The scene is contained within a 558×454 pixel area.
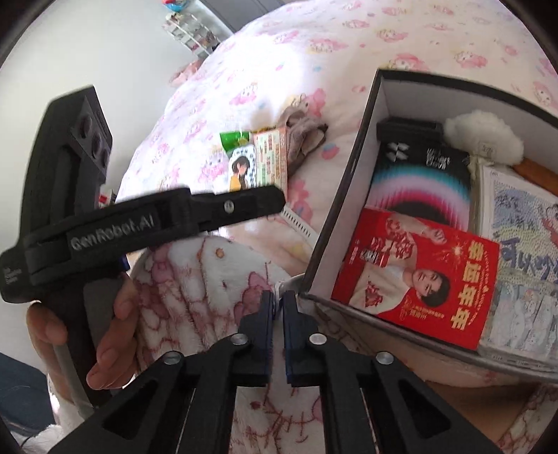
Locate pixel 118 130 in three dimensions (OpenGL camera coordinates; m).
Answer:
(-1.402, 0.882, -1.403)

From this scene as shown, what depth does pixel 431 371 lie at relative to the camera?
0.126m

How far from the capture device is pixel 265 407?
9.4 centimetres

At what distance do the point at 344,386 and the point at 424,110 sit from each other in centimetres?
25.8

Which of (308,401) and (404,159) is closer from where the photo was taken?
(308,401)

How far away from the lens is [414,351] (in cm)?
14.1

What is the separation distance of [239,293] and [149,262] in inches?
2.40

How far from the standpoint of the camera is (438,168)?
0.537 ft

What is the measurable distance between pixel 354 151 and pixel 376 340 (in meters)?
0.159

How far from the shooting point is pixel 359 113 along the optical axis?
0.884 ft

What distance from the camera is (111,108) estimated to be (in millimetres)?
1270

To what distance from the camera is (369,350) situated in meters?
0.161

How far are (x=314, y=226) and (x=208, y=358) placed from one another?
19.9cm

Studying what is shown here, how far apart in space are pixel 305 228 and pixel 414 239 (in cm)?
12.8

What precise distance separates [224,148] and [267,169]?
0.371 ft

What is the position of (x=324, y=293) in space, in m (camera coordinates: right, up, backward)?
(0.035, -0.051, -0.159)

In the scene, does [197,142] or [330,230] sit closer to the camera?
[330,230]

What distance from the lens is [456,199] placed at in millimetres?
146

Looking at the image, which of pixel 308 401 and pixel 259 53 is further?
pixel 259 53

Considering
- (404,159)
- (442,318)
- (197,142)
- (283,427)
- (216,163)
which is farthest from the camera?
(197,142)

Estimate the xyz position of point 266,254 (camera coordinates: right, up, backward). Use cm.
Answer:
(-1.6, -3.4, -27.1)

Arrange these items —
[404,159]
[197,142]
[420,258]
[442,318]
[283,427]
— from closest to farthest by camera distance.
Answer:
[283,427] < [442,318] < [420,258] < [404,159] < [197,142]

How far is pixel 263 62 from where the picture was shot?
1.477 ft
